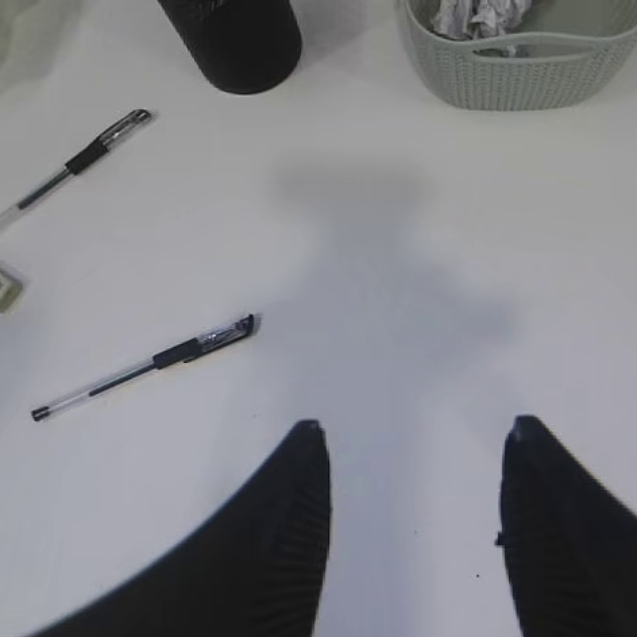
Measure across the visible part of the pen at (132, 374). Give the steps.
Real size ≈ 15.2 cm
Edges: (33, 418), (256, 322)
Size in the image = √((256 - 33)² + (418 - 322)²) = 243 px
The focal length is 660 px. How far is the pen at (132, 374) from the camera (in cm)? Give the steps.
Depth = focal length × real size / size in the image = 660 × 15.2 / 243 = 41.3 cm
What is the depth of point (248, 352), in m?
0.433
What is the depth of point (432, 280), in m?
0.438
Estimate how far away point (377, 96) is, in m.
0.479
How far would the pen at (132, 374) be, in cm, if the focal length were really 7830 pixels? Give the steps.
Depth = focal length × real size / size in the image = 7830 × 15.2 / 243 = 489.8 cm
